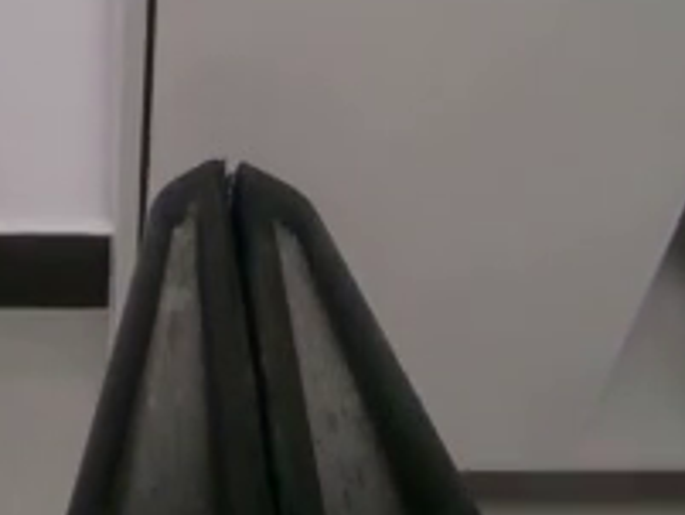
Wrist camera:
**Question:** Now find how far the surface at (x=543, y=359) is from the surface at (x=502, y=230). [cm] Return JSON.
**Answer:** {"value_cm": 11.1}

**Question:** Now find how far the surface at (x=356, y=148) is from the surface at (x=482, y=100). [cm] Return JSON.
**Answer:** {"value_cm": 6.2}

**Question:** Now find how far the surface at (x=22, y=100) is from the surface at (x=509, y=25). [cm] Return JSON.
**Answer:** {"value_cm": 46.3}

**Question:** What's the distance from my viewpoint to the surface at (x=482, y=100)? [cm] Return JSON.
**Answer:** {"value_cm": 53.7}

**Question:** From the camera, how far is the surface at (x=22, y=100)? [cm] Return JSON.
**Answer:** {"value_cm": 84.3}

